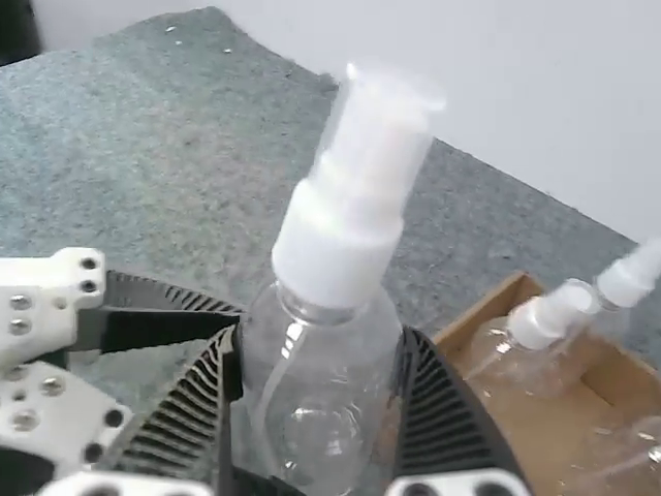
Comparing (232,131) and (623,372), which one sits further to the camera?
(232,131)

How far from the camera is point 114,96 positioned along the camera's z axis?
1.795ft

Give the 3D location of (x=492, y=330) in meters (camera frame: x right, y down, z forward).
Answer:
(0.087, 0.046, 0.266)

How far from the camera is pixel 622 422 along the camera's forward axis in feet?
1.104

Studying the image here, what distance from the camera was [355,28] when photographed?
0.557 meters

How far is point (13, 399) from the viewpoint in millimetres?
118

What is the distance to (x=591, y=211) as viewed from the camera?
48.9 centimetres

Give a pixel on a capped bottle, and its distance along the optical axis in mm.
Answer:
[328, 342], 105 mm

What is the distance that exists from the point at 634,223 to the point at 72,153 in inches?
22.42

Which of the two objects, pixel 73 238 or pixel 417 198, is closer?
pixel 73 238

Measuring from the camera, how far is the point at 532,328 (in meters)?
0.230

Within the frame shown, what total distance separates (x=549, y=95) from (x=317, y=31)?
11.84 inches

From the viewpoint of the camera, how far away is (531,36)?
17.24 inches

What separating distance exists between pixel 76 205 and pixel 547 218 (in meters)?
0.457

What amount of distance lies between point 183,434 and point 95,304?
85 millimetres

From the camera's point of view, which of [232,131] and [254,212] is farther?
[232,131]

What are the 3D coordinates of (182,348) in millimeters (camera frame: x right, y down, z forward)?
(-114, 72, 338)

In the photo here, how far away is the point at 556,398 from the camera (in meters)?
0.343
